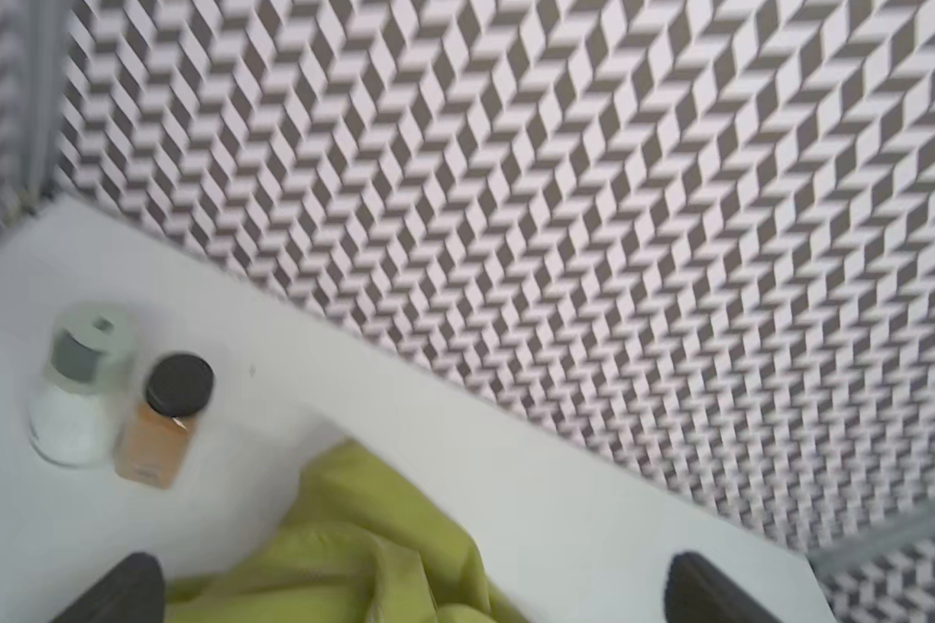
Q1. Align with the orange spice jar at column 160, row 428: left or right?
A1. Left.

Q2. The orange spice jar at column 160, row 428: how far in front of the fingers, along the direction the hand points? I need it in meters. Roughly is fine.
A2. 0.22 meters.

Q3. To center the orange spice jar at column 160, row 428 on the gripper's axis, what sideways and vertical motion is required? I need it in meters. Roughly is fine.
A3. Left 0.16 meters, down 0.15 meters.

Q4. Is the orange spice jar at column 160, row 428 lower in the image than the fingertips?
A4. No.

